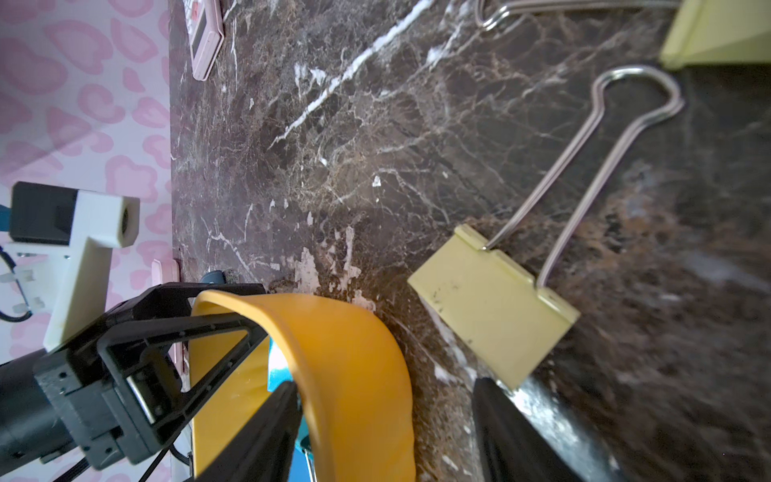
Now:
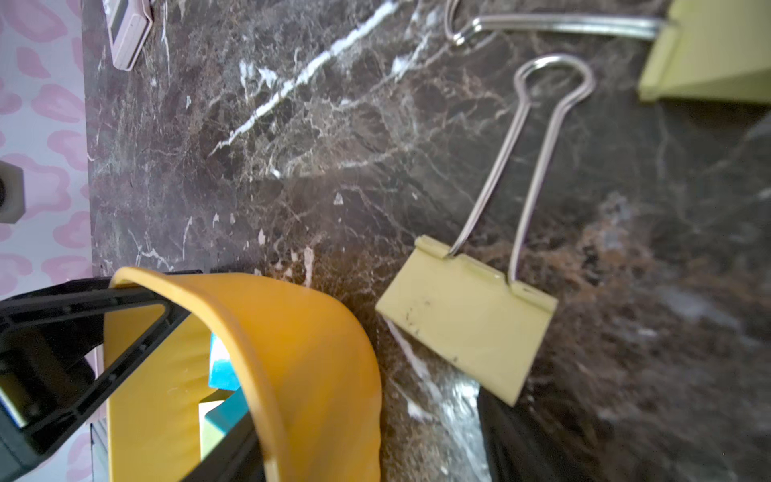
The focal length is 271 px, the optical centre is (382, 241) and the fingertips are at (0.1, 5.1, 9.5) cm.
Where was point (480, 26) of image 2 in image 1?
[508, 12]
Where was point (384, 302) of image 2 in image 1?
[415, 279]
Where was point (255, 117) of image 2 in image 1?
[307, 112]
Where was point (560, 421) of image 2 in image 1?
[579, 384]
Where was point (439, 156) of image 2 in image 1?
[468, 137]
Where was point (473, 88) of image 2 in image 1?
[502, 70]
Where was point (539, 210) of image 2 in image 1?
[562, 182]
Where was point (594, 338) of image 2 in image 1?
[615, 304]
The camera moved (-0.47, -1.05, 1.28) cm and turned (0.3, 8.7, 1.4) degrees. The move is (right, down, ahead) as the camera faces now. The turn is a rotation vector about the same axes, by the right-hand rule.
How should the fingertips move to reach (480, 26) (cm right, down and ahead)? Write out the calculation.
In image 1: (508, 12)
Lens distortion: small
With the camera's turn undone = (508, 12) rotated by (-0.3, -8.7, -1.4) degrees = (455, 24)
Parallax in x = 455 - 480 = -25 px
Pixels from centre = 455 - 382 = 73 px
Depth = (focal length · move right - pixels from centre · move ahead) / parallax = (271 · (-0.47) - 73 · 1.28) / (-25) = (-127.37 - 93.44) / (-25) = -220.81 / (-25) = 8.8 cm
Right of the camera ≈ 3.2 cm
Down from the camera ≈ -6.5 cm
Offset = (right, down, depth) - fingertips = (3.2, -6.5, 8.8) - (0.1, 5.1, 9.5) = (3.1, -11.6, -0.7) cm
Between the fingers? no
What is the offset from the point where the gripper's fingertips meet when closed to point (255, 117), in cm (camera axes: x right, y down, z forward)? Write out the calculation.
In image 1: (307, 112)
Lens distortion: small
With the camera's turn undone = (307, 112) rotated by (-0.3, -8.7, -1.4) degrees = (257, 109)
Parallax in y = 109 - 117 = -8 px, too small to triangulate
Depth ≈ 17.6 cm
Right of the camera ≈ -8.3 cm
Down from the camera ≈ -7.6 cm
Offset = (right, down, depth) - fingertips = (-8.3, -7.6, 17.6) - (0.1, 5.1, 9.5) = (-8.4, -12.7, 8.1) cm
Between the fingers? no
